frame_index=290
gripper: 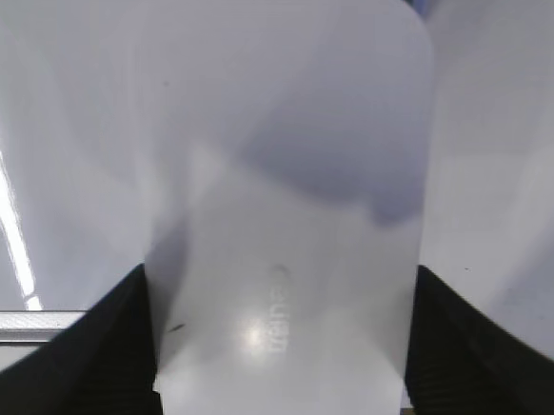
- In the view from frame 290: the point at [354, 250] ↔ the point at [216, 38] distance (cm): 5
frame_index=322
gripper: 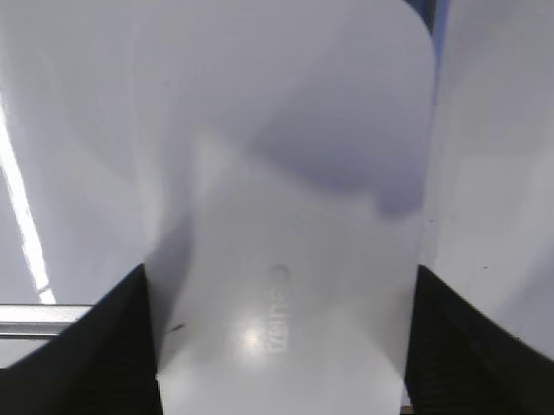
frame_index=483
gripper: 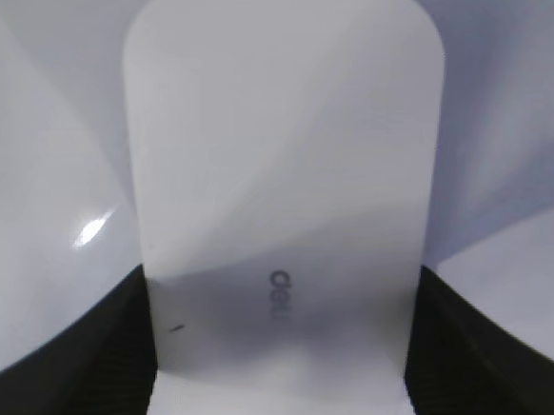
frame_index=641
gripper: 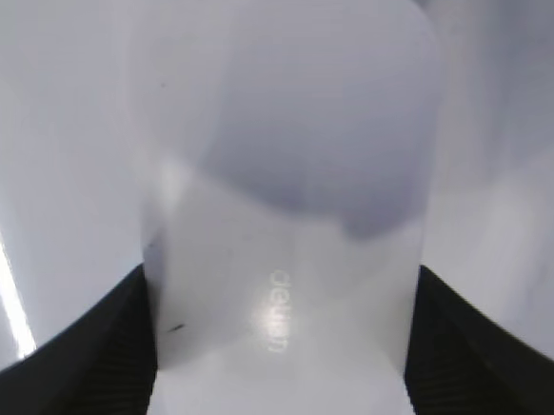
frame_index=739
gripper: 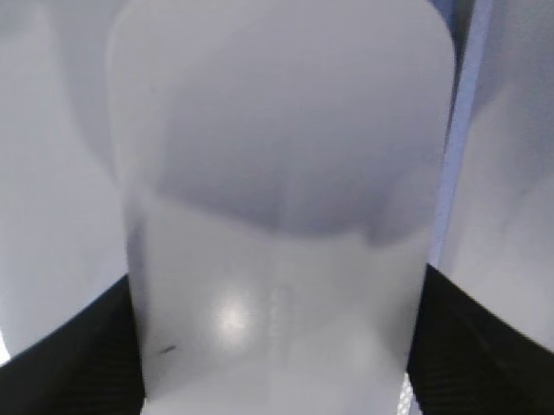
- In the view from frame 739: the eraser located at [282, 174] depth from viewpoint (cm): 9
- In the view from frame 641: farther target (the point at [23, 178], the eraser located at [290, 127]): point at [23, 178]
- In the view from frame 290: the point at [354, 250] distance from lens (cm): 10
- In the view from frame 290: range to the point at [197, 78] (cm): 9
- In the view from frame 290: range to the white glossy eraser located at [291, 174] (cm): 9
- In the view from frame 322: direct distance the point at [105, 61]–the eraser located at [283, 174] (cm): 12
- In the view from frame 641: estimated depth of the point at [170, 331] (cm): 11
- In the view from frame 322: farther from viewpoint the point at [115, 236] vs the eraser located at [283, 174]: point at [115, 236]
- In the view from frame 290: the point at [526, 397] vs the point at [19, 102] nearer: point at [526, 397]
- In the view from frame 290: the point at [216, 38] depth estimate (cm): 9
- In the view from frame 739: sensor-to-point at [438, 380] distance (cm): 10
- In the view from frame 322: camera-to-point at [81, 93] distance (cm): 19
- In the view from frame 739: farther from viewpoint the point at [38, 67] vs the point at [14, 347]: point at [14, 347]
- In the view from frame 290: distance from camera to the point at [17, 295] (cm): 23
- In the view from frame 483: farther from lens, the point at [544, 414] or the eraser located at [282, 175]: eraser located at [282, 175]
